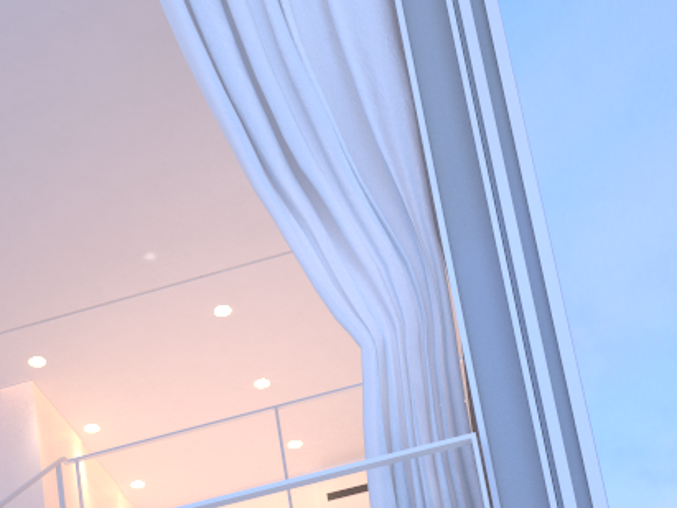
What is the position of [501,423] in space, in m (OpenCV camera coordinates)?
(0.25, 0.24, 2.13)

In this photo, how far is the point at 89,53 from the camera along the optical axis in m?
3.97

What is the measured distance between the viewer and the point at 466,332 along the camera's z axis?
2197 mm

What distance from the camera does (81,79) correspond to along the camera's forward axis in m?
4.03

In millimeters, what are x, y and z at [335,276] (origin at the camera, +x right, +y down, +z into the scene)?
(-5, 38, 2410)

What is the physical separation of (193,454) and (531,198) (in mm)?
3489

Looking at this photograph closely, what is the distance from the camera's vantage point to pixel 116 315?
4795 mm

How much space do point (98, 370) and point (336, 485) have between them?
1184mm

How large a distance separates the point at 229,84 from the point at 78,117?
5.08ft

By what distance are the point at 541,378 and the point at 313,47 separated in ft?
2.92

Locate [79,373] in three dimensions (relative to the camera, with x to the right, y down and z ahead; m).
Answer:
(-0.91, 0.40, 5.01)

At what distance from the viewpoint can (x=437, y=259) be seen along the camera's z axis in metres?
2.38

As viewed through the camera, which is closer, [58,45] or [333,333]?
[58,45]

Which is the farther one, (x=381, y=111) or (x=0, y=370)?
(x=0, y=370)

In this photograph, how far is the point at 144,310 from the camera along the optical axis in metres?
4.80

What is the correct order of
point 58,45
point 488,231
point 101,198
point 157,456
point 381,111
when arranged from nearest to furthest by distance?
point 488,231 → point 381,111 → point 58,45 → point 101,198 → point 157,456

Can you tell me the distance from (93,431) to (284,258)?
1.14 metres

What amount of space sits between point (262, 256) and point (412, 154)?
2.22 metres

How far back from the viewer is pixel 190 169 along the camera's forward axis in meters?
4.33

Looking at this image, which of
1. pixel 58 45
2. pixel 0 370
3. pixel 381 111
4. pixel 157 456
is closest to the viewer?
pixel 381 111

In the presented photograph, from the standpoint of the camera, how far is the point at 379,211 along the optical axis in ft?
8.04

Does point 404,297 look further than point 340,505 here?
No

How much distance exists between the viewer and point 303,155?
2.53m
